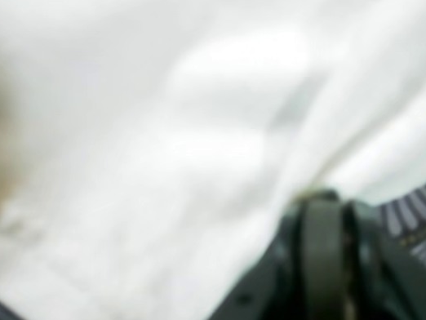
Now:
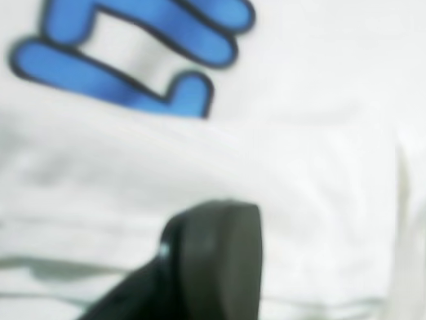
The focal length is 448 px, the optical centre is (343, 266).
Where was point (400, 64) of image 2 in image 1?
out of view
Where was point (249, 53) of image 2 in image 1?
out of view
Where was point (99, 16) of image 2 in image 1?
out of view
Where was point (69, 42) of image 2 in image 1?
out of view
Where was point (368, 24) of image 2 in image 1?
out of view
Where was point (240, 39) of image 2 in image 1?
out of view
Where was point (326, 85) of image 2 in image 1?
out of view
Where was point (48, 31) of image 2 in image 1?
out of view
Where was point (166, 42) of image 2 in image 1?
out of view
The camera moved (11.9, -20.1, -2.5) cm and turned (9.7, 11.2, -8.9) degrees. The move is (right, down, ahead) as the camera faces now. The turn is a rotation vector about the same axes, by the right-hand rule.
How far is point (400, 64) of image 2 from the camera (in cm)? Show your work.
Match in image 1: out of view, so can't triangulate
Depth: about 20.0 cm
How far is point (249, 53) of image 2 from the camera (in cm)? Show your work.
Match in image 1: out of view, so can't triangulate
Depth: about 18.6 cm
